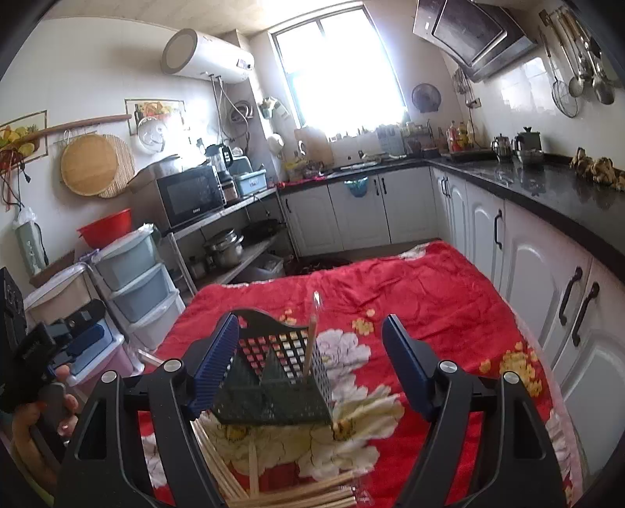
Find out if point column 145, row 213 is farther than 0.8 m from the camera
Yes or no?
Yes
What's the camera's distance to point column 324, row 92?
Approximately 2.09 m
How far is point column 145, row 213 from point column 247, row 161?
Approximately 1.12 m
